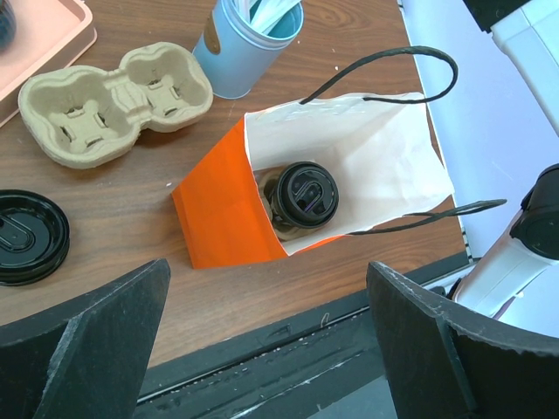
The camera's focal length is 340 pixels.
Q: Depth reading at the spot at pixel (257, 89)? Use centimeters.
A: 57.8 cm
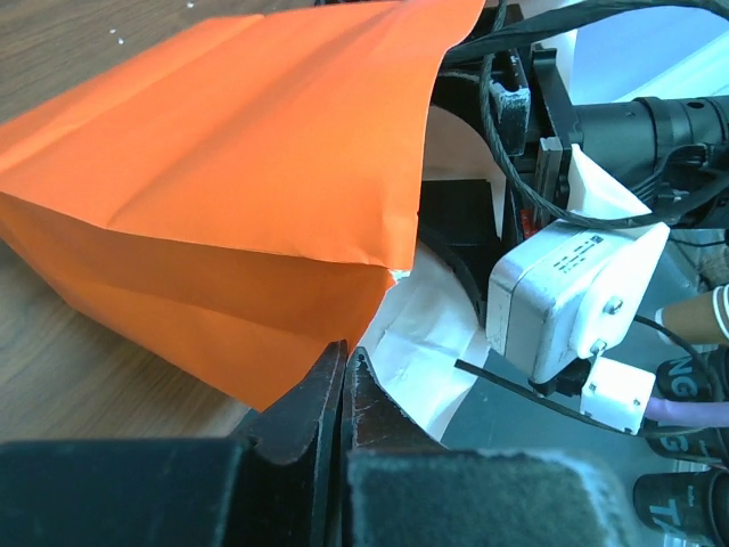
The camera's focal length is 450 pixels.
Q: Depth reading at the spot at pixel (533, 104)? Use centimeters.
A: 18.3 cm
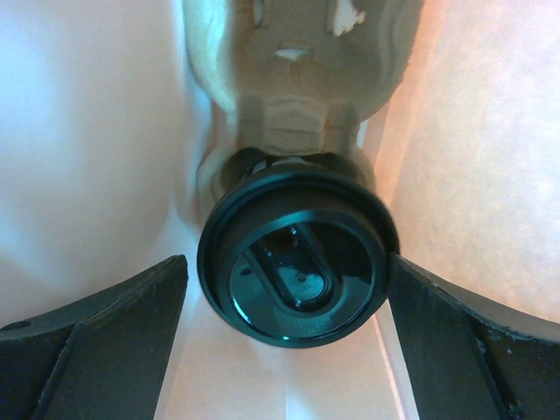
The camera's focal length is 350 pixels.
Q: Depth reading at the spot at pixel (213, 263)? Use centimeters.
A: 14.3 cm
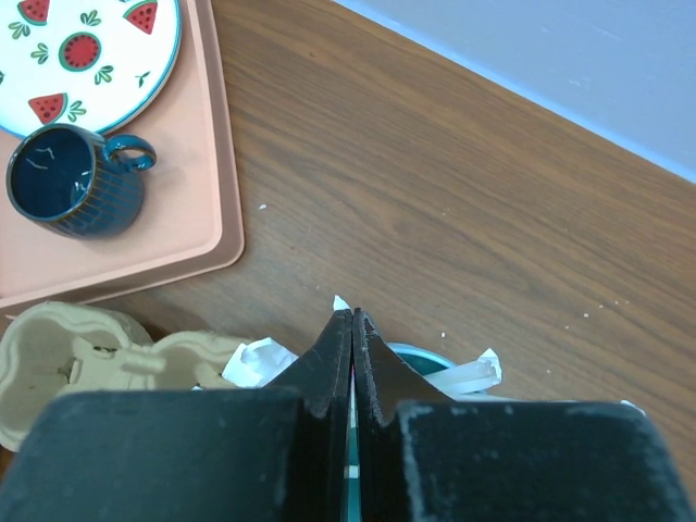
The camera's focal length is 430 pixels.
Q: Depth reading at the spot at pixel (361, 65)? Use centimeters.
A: 39.8 cm
